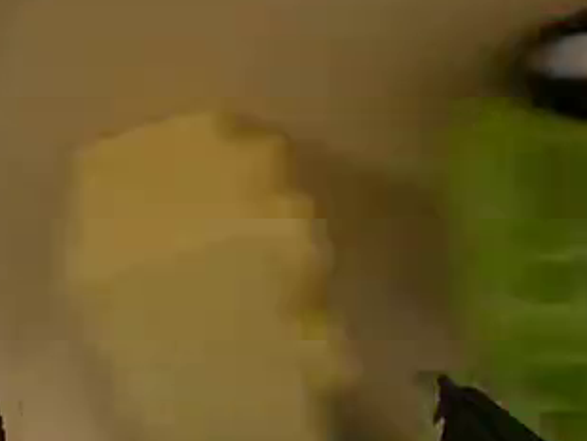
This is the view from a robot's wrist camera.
From where the picture was taken, the spot at pixel (151, 297) is about 85 mm away.
From the look of it, the spot at pixel (409, 424) is 133 mm from the camera.
The direct distance between the spot at pixel (257, 360) and the spot at pixel (285, 92) works out to 35 mm.
The estimated depth of the spot at pixel (86, 149) from the camera is 96 mm.
Straight-line distance, the spot at pixel (409, 424) to the spot at pixel (335, 172): 52 mm.
